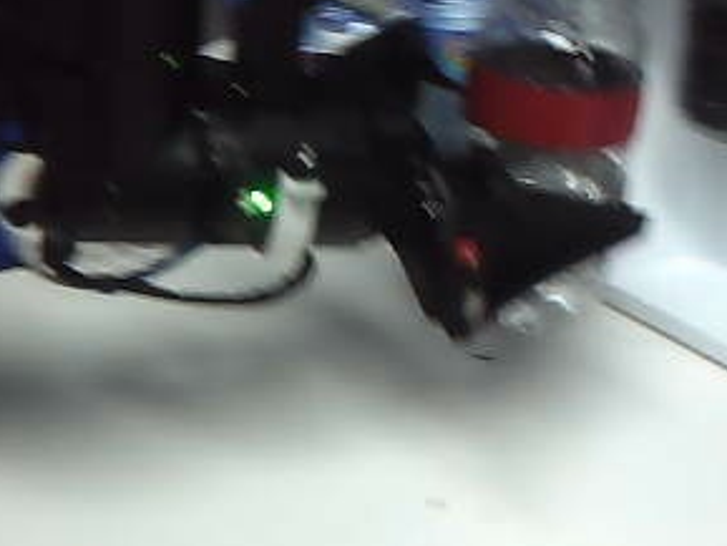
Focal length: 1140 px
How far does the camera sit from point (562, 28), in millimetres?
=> approximately 372 millimetres
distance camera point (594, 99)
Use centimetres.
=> approximately 37.1 centimetres
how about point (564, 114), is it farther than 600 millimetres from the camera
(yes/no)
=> no
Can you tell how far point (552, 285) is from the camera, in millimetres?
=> approximately 366 millimetres
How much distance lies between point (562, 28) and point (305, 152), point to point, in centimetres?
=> approximately 9.5 centimetres
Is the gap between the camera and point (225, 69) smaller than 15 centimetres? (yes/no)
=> no
